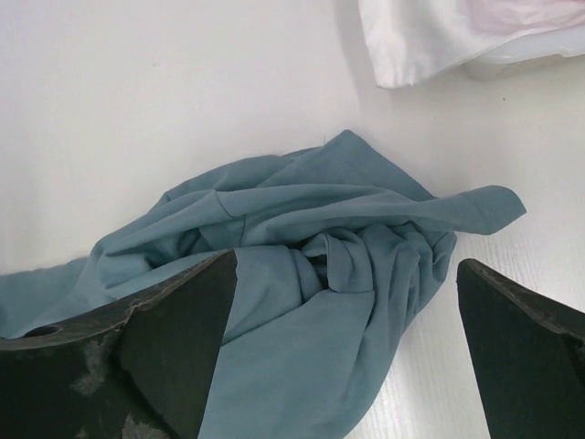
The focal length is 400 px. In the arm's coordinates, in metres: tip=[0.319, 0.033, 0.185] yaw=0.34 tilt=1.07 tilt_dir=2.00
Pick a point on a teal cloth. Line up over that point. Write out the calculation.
Teal cloth: at (328, 275)
Spot straight below the gripper: (377, 276)
Gap right in the image ≈ -0.029 m
Gap up in the image ≈ 0.001 m
Image right, in the arm's axes = (cos(yaw), sin(yaw)) = (cos(0.34), sin(0.34)) = (0.943, 0.333)
Image up, in the arm's axes = (-sin(yaw), cos(yaw)) = (-0.333, 0.943)
Move = gap right × image right + gap up × image up = -0.029 × (0.943, 0.333) + 0.001 × (-0.333, 0.943) = (-0.028, -0.009) m
Target = tip + move = (0.319, 0.033) + (-0.028, -0.009) = (0.291, 0.024) m
Distance to move = √((-0.028)² + (-0.009)²) = 0.029 m
Lined up to begin with (within 0.02 m)? 0.029 ≥ 0.02, so no
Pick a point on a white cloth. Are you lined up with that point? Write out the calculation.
White cloth: at (420, 37)
Spot straight below the gripper: (377, 276)
Gap right in the image ≈ 0.032 m
Gap up in the image ≈ 0.149 m
Image right, in the arm's axes = (cos(yaw), sin(yaw)) = (cos(0.34), sin(0.34)) = (0.943, 0.333)
Image up, in the arm's axes = (-sin(yaw), cos(yaw)) = (-0.333, 0.943)
Move = gap right × image right + gap up × image up = 0.032 × (0.943, 0.333) + 0.149 × (-0.333, 0.943) = (-0.019, 0.151) m
Target = tip + move = (0.319, 0.033) + (-0.019, 0.151) = (0.300, 0.184) m
Distance to move = √((-0.019)² + 0.151²) = 0.152 m
Lined up (within 0.02 m)? 0.152 ≥ 0.02, so no
